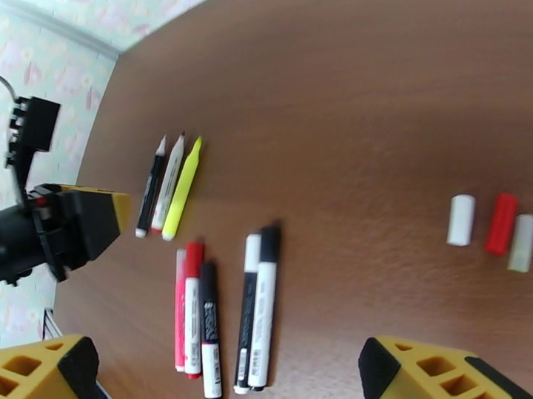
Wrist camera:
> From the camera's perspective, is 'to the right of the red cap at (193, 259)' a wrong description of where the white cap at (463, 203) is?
no
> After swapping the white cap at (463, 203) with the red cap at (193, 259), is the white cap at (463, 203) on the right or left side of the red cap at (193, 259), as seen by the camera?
left
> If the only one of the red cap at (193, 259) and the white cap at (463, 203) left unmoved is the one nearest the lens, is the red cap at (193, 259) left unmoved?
no
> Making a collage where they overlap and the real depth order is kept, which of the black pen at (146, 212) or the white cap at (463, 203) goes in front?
the white cap
